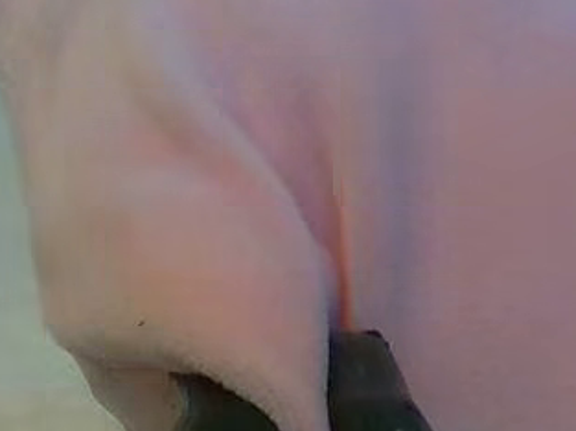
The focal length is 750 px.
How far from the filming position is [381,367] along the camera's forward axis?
3.08 inches

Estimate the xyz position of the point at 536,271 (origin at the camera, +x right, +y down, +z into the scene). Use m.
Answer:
(0.035, 0.008, 0.108)

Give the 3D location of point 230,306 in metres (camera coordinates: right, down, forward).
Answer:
(-0.006, 0.010, 0.077)

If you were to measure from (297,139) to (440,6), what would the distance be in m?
0.037

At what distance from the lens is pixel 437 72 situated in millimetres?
122

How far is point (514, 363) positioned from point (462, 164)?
1.22 inches

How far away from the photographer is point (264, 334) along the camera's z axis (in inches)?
2.89

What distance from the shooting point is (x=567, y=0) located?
13.1cm

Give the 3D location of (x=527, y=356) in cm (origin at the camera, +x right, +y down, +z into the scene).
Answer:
(3.2, 1.9, 10.2)

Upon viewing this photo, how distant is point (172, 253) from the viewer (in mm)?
87

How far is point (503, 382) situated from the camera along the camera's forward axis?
101mm

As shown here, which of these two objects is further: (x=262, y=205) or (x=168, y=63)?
(x=168, y=63)

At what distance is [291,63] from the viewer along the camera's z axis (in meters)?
0.116

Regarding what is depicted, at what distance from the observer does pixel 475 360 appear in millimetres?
102

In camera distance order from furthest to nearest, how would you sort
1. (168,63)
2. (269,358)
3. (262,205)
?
1. (168,63)
2. (262,205)
3. (269,358)

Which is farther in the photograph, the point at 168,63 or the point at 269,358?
the point at 168,63

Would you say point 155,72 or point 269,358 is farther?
point 155,72

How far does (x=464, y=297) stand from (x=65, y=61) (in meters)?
0.081

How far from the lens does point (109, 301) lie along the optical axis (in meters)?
0.091

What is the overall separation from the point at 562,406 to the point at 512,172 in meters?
0.036

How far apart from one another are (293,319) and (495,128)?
0.190 feet

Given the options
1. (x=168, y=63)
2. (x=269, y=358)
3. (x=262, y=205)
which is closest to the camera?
(x=269, y=358)

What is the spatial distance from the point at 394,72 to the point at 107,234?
0.051 meters
